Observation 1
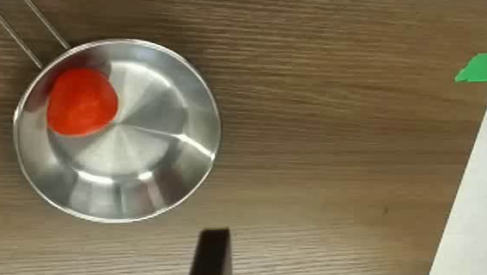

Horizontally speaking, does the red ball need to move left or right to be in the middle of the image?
Right.
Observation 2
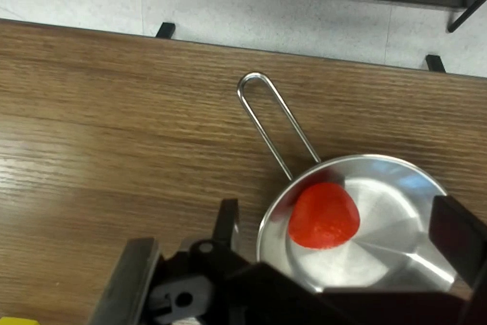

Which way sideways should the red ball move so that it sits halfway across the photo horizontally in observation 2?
Left.
